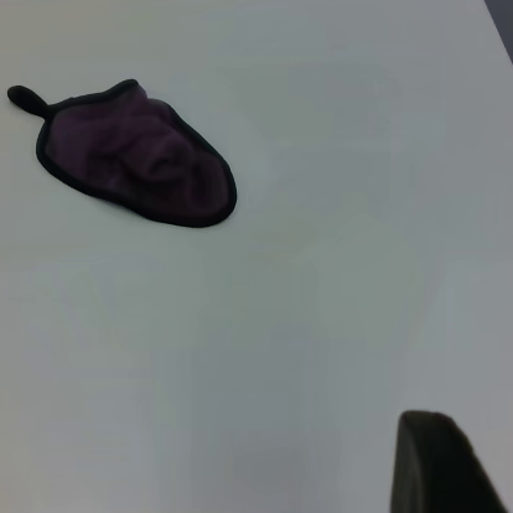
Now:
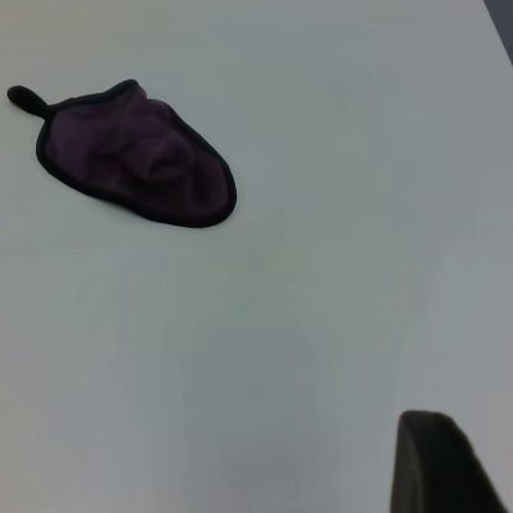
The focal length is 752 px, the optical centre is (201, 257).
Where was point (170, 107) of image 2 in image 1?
[170, 106]
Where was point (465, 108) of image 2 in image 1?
[465, 108]
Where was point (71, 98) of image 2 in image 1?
[71, 98]
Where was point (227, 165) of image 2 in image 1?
[227, 165]
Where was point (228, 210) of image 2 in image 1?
[229, 209]
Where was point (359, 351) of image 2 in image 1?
[360, 351]
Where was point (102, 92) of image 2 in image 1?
[102, 92]
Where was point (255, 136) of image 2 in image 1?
[256, 136]
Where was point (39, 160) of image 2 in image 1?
[38, 160]
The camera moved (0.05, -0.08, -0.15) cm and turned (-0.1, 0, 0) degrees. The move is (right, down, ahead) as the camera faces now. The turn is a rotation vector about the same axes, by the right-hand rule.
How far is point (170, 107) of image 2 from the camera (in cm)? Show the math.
Match in image 1: (170, 106)
Lens distortion: small
Without the rotation = (170, 106) rotated by (0.1, 0, 0) degrees = (170, 105)
Parallax in y = 105 - 107 = -2 px, too small to triangulate
Depth by eye ≈ 64.9 cm
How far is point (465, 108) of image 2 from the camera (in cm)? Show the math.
Match in image 1: (465, 108)
Lens distortion: small
Without the rotation = (465, 108) rotated by (0.1, 0, 0) degrees = (465, 107)
Parallax in y = 107 - 108 = -1 px, too small to triangulate
Depth by eye ≈ 65.9 cm
